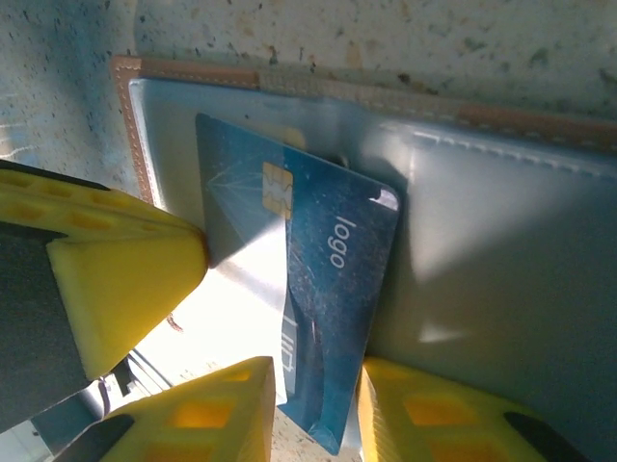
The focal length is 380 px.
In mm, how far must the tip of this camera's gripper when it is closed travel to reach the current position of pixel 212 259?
48

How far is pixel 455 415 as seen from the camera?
2.63 inches

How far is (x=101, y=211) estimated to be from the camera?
0.096m

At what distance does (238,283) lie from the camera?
0.113m

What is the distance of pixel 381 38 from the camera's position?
0.061m

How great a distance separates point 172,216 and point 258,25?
0.059 metres

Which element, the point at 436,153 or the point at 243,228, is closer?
the point at 436,153

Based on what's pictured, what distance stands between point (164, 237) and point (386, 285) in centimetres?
5.6

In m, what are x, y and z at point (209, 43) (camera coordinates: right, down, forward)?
(-0.023, -0.044, 0.087)

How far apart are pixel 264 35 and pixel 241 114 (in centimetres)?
1.8

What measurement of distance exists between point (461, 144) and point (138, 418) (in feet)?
0.227

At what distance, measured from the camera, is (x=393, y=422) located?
0.061 metres

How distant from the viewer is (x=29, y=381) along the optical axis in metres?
0.080

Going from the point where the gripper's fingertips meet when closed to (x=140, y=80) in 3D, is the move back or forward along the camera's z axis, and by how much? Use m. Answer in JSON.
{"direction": "forward", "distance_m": 0.018}

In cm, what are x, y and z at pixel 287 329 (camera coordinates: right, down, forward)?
(-0.6, 2.5, 10.1)

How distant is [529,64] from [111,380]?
0.383m

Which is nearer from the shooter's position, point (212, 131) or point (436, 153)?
point (436, 153)

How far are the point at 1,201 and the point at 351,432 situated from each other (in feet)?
0.347

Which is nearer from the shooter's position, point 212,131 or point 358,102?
point 358,102

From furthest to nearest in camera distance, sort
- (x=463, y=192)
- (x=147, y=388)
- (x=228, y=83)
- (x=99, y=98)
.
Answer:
1. (x=147, y=388)
2. (x=99, y=98)
3. (x=228, y=83)
4. (x=463, y=192)

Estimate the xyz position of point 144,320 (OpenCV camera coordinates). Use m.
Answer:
(-0.041, 0.021, 0.093)

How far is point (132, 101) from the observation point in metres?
0.119

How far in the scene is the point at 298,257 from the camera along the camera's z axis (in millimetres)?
86

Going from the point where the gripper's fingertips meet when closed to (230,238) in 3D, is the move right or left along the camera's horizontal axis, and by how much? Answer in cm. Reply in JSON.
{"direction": "left", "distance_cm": 2.3}

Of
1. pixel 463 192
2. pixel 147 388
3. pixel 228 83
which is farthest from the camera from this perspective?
pixel 147 388

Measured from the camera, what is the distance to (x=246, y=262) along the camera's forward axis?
0.103m

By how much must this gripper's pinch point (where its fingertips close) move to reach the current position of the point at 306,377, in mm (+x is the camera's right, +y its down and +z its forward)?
(-2, 4, 9)
